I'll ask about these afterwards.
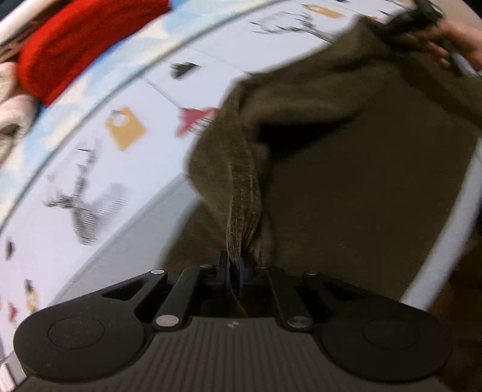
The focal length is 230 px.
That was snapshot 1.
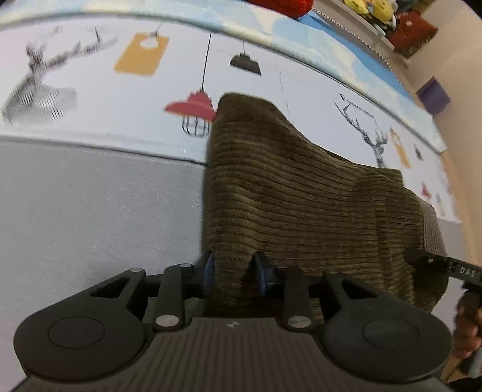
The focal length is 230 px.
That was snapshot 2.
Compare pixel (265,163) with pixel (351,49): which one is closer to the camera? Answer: Pixel (265,163).
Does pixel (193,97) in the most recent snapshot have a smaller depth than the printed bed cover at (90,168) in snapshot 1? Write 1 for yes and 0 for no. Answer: 1
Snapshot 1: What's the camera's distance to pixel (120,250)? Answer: 28.1 cm.
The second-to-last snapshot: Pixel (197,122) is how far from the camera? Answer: 33.9 cm.
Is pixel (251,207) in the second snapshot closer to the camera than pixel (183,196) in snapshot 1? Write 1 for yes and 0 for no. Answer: 1
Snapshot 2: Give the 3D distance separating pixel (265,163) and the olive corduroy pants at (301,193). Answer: 4.4 cm.
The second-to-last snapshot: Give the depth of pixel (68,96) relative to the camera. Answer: 50.0 cm.
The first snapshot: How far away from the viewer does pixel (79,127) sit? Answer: 41.8 cm.
